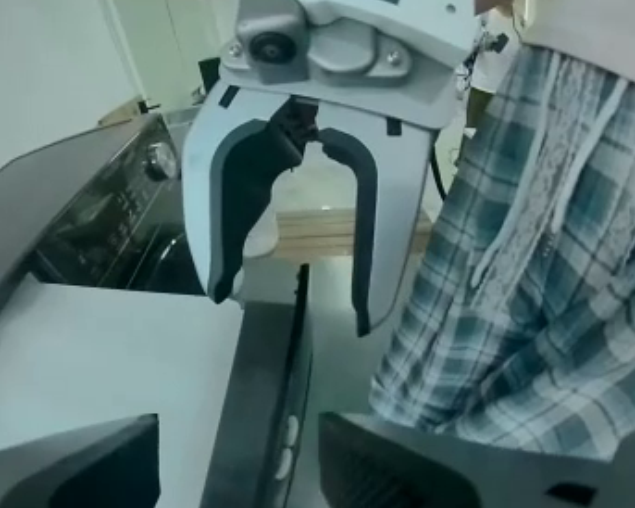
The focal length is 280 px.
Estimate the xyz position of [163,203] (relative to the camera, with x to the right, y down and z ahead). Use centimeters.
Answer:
(-26.5, -9.6, 43.9)

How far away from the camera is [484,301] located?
0.317m

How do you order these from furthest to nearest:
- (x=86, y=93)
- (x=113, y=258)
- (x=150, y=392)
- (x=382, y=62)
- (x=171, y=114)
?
1. (x=171, y=114)
2. (x=86, y=93)
3. (x=113, y=258)
4. (x=150, y=392)
5. (x=382, y=62)

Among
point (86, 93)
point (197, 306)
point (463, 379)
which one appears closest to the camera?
point (197, 306)

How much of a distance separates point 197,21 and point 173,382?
5.327 m

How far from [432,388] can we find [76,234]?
0.542 metres

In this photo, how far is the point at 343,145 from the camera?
0.130 metres

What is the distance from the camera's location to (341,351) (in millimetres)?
1117

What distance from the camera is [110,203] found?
0.297m

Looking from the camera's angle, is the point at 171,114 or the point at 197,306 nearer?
the point at 197,306

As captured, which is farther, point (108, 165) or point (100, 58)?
point (100, 58)

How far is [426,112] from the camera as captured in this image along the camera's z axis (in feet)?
0.385

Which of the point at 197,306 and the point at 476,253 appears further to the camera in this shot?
the point at 476,253

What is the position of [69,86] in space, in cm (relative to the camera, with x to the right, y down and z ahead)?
(-123.2, -95.0, 99.1)

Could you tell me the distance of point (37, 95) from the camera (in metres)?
0.786

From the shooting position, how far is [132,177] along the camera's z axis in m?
0.349

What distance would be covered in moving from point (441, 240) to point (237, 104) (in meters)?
0.321

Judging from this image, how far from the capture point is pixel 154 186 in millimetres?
411

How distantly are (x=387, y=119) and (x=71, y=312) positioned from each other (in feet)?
0.903

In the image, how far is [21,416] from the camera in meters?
0.110

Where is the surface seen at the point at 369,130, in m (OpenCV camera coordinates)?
(0.024, -0.054, 0.123)

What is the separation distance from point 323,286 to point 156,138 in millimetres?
1052

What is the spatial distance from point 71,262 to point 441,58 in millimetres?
348
